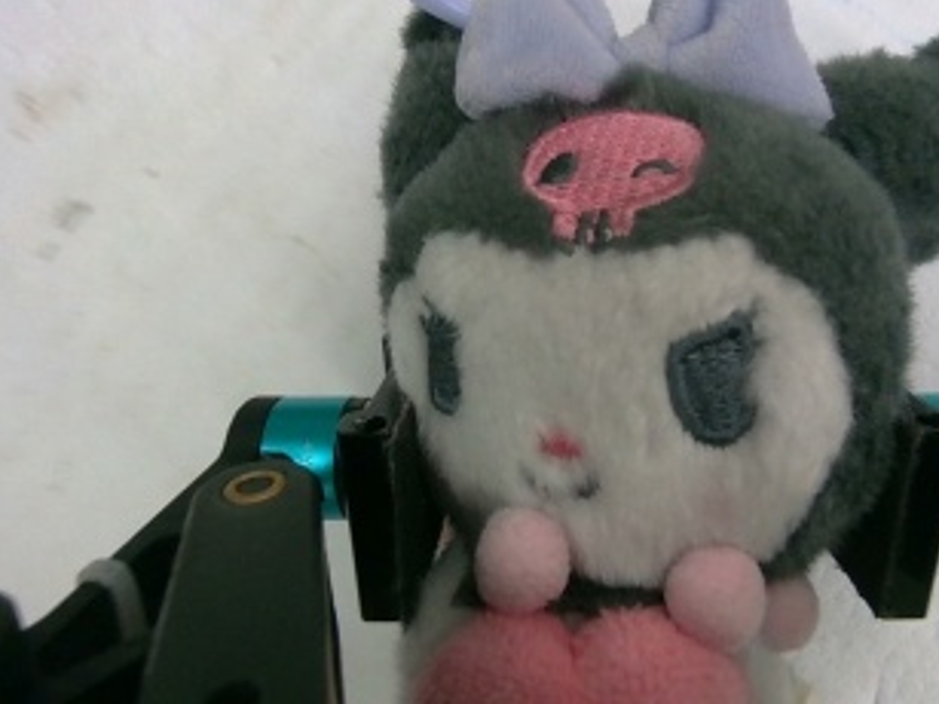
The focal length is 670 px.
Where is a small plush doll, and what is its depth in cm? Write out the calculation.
Pixel: (674, 197)
Endpoints: (389, 336), (906, 336)
Span in pixels = 906 - 389 = 517 px
Physical span ~ 4.4 cm
Depth = focal length * physical span / span in pixels = 670 * 4.4 / 517 = 5.7 cm
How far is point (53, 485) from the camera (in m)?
0.137
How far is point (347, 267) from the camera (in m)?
0.137
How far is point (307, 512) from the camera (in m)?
0.063
